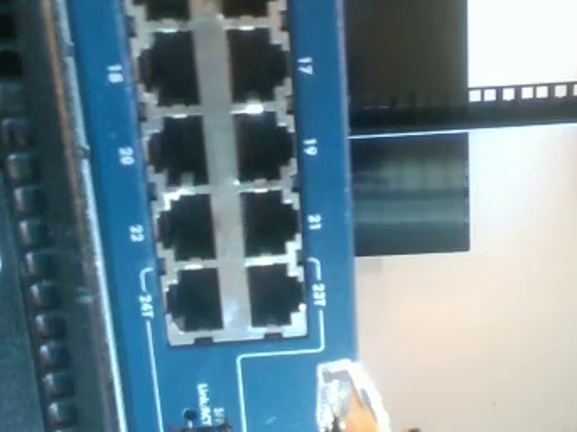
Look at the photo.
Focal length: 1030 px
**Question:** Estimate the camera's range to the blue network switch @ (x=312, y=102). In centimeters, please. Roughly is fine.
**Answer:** Around 18 centimeters

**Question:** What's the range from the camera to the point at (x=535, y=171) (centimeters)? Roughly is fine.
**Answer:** Around 264 centimeters

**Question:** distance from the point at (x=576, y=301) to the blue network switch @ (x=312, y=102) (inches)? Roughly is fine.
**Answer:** Around 108 inches

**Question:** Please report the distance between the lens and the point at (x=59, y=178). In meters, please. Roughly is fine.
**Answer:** Around 0.17 meters

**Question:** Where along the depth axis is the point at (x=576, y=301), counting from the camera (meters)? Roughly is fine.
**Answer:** Around 2.78 meters

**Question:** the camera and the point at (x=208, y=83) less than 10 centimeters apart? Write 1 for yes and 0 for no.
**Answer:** 0

